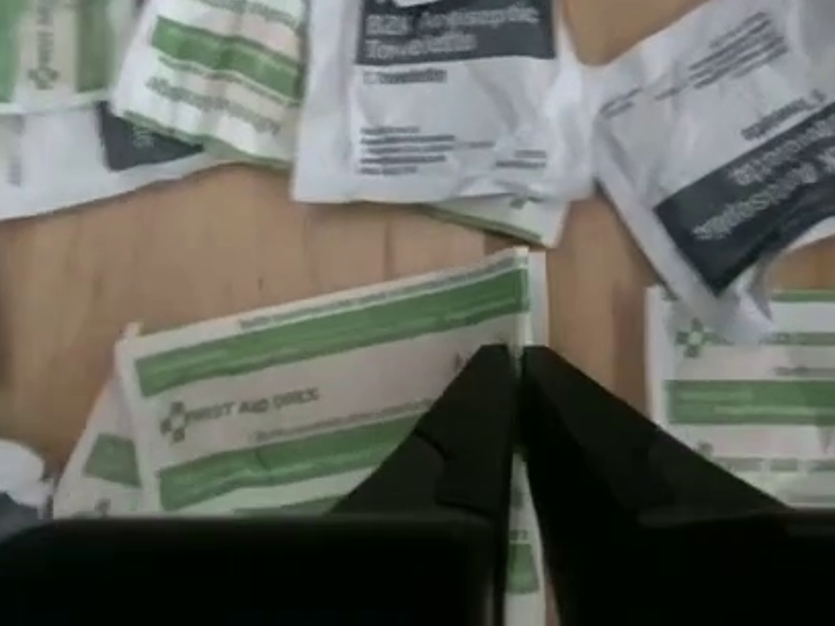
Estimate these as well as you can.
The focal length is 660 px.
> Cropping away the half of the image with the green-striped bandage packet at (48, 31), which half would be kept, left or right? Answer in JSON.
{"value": "right"}
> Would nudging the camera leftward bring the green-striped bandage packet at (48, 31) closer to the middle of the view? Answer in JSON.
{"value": "yes"}
